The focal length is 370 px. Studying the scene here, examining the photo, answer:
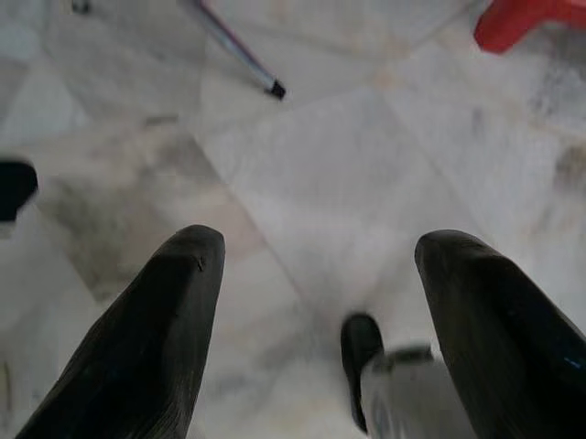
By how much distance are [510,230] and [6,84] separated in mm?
992

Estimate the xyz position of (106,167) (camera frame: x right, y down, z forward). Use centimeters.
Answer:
(-34.7, -9.5, 67.3)

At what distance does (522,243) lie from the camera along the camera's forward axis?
0.645 m

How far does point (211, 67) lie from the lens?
681 mm

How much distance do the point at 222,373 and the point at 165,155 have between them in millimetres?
397

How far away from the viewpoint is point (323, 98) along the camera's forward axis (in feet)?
2.214

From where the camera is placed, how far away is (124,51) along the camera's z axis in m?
0.695

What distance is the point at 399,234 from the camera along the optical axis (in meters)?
0.651

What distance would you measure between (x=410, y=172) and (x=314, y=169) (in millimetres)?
172

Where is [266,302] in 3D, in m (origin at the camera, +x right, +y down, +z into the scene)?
(-0.052, 0.143, 0.643)

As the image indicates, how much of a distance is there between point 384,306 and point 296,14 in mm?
558

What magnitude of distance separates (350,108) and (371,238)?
238mm

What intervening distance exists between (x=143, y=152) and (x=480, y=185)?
608 millimetres

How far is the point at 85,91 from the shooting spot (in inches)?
27.34

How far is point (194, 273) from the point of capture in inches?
2.84

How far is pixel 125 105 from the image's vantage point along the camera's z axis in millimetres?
682

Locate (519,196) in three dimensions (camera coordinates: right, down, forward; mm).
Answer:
(395, -42, 655)

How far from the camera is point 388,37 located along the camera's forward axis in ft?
2.247
